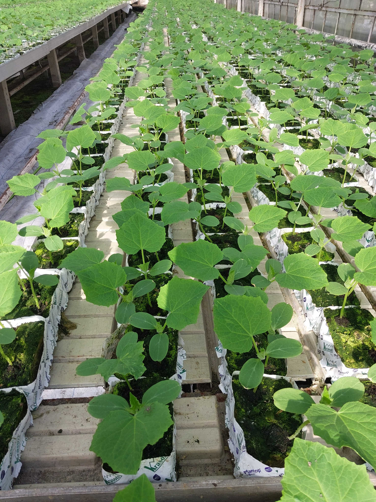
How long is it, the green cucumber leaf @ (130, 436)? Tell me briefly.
Around 10.0 cm long.
